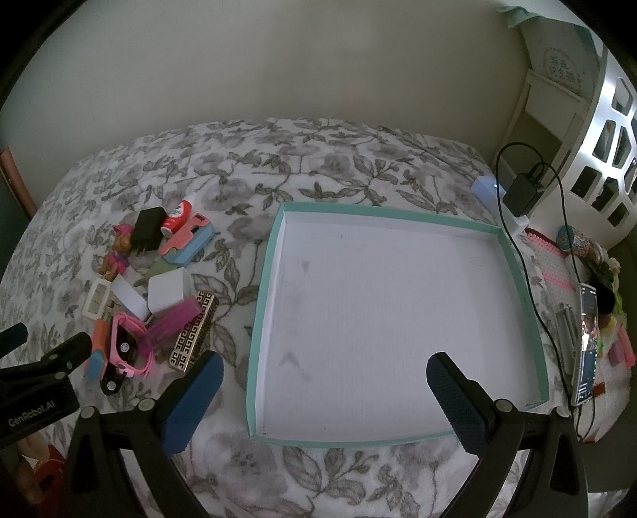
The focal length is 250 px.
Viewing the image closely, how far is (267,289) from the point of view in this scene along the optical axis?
210 mm

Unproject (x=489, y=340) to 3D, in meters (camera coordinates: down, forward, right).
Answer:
(0.064, 0.213, 0.178)

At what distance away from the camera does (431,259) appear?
0.26 meters

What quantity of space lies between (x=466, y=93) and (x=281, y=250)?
22.12 inches

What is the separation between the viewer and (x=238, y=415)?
17.4 centimetres

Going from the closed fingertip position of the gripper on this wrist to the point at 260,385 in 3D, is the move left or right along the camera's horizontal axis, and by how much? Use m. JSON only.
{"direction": "left", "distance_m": 0.052}

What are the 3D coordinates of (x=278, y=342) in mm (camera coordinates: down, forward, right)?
(54, 208, -39)

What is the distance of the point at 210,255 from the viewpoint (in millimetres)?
255

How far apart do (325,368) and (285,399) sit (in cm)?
4.3

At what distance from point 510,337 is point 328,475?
236mm

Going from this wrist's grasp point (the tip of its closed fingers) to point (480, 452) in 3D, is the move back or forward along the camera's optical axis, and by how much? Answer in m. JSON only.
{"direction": "back", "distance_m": 0.077}

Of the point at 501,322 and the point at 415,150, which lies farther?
the point at 415,150

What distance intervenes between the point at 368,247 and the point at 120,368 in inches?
11.01

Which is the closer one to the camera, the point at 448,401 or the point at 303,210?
the point at 448,401

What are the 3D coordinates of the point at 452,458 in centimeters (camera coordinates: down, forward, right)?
(16.0, 15.4, 11.6)

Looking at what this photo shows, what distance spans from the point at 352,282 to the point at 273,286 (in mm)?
77

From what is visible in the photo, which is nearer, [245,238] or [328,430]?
[328,430]

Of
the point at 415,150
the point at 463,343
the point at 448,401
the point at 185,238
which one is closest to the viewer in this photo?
the point at 448,401

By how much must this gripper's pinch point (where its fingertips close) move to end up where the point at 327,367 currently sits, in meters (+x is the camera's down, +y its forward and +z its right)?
(0.037, 0.070, 0.003)

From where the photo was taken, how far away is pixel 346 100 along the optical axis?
0.44 meters

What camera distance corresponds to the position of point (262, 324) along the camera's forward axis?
192mm

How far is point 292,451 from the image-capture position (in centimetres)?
16.1

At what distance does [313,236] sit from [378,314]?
0.365 ft

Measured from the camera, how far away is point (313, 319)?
22.1 cm

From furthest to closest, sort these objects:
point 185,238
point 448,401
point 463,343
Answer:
1. point 185,238
2. point 463,343
3. point 448,401

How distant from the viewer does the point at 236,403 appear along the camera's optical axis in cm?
18.0

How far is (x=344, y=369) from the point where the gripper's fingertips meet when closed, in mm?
81
